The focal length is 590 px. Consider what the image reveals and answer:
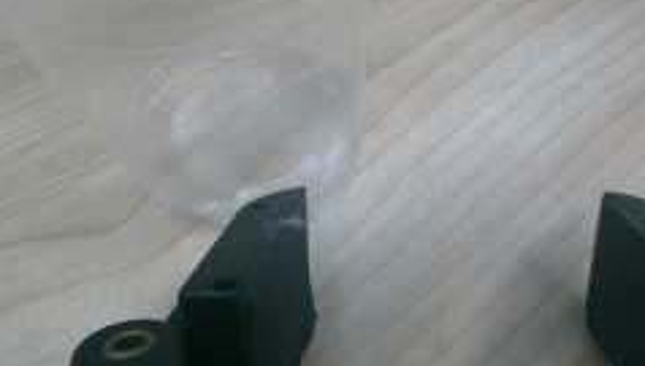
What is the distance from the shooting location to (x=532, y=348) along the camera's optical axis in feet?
0.33

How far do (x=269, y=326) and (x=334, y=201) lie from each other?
0.162ft

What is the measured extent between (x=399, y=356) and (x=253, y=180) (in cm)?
4.6

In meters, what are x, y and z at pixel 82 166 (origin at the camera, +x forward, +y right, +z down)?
(0.132, -0.050, -0.003)

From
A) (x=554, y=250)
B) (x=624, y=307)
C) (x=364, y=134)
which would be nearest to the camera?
(x=624, y=307)

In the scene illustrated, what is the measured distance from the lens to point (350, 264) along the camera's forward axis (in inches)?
4.48

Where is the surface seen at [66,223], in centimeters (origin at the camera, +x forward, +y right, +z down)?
(12.5, -5.1, 0.8)

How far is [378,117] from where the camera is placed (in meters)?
0.13

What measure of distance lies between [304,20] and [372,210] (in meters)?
0.06

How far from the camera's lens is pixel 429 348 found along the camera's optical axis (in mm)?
103

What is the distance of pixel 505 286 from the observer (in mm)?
107

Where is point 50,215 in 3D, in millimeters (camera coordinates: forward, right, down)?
(126, -54, 7)

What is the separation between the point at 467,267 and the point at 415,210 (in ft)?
0.05

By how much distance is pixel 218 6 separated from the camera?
0.505ft

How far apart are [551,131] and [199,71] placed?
8.1 centimetres

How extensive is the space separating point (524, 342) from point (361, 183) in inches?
1.80

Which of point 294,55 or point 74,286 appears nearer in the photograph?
point 74,286

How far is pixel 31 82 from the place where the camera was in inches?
5.82

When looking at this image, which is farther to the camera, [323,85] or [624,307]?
[323,85]

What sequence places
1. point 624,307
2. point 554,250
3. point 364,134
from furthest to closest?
point 364,134, point 554,250, point 624,307

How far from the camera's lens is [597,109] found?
12.7cm

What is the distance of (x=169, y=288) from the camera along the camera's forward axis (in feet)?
0.38

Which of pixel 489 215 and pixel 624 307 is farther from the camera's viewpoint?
pixel 489 215
